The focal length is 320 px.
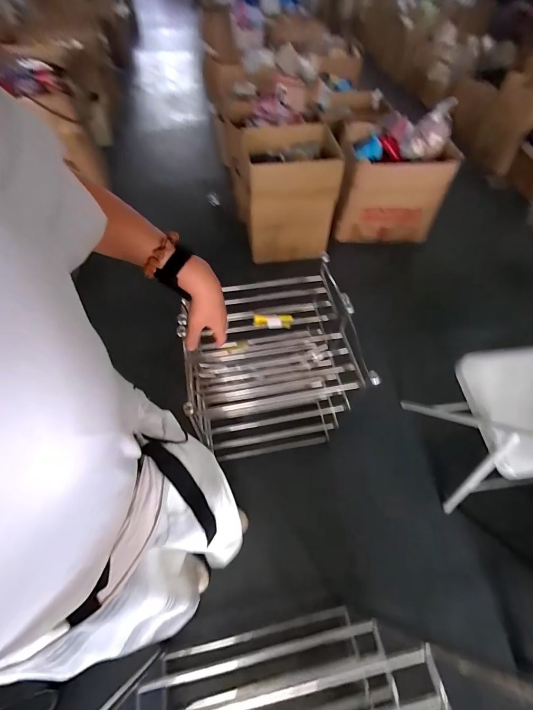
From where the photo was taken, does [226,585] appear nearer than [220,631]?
No

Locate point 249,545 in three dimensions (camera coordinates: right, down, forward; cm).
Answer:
(-6.8, 75.4, 125.5)

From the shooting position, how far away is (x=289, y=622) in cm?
102.4

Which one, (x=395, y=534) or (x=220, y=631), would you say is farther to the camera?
(x=395, y=534)

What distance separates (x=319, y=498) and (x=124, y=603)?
1028mm

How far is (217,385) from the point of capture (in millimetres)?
1118

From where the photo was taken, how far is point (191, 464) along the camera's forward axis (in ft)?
1.76

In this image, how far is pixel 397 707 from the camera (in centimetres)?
53.7

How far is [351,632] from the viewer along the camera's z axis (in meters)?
0.80

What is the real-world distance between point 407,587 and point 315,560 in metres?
0.32

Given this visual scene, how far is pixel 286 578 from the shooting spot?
1.18 m

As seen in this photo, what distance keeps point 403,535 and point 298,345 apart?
2.744 ft

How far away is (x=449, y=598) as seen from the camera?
3.503 feet

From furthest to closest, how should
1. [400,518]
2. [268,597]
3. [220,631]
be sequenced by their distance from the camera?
[400,518] → [268,597] → [220,631]

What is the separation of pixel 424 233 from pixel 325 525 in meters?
1.83

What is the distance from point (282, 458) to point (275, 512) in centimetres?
22.3

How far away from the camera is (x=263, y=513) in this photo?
1335 millimetres

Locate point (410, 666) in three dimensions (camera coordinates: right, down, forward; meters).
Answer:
(0.258, 0.559, 0.568)

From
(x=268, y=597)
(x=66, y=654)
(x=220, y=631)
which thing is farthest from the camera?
(x=268, y=597)

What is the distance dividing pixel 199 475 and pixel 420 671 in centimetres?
53.0

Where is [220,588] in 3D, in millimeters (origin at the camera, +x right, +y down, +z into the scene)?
(-165, 838, 1133)

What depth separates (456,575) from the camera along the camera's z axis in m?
1.11

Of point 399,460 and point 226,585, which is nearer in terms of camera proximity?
point 226,585
